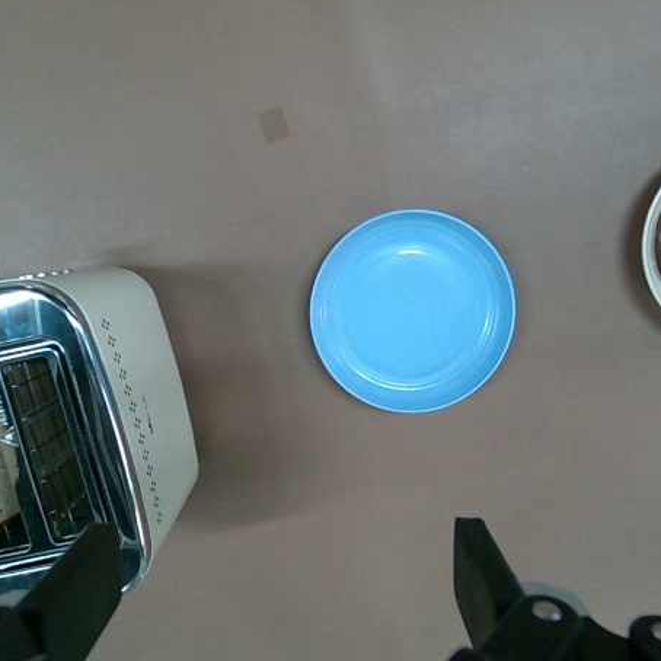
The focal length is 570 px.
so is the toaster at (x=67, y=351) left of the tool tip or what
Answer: yes
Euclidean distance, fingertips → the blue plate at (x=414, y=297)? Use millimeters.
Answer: ~415 millimeters
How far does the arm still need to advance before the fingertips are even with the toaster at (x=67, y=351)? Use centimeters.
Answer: ~23 centimeters
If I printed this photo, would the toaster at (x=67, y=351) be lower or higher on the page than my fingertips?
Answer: higher
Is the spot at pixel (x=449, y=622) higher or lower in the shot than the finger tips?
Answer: lower
